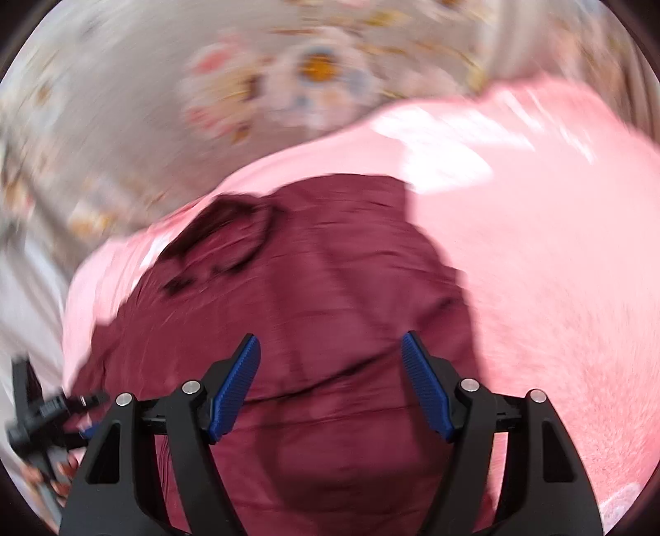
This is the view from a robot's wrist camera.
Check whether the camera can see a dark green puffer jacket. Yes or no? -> no
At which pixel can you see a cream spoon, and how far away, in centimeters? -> There isn't a cream spoon in this view.
What's the distance to the surface at (297,280) from the camera position? Give it in centimeters. Reply in plain English. -> The surface at (297,280) appears at a camera distance of 22.6 cm.
Depth check: is the surface at (516,405) in front of the jacket located at (330,268) from the camera's point of view? Yes or no? -> yes
